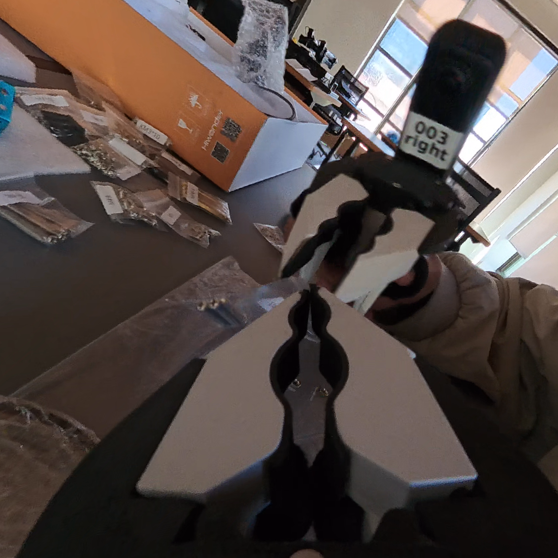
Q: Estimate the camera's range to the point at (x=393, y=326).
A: 33.6cm
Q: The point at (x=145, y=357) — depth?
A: 19.0cm
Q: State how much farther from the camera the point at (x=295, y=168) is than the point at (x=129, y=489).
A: 58.3cm
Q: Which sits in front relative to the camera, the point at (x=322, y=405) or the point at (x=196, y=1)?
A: the point at (x=322, y=405)
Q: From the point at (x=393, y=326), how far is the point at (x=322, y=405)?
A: 13.7cm
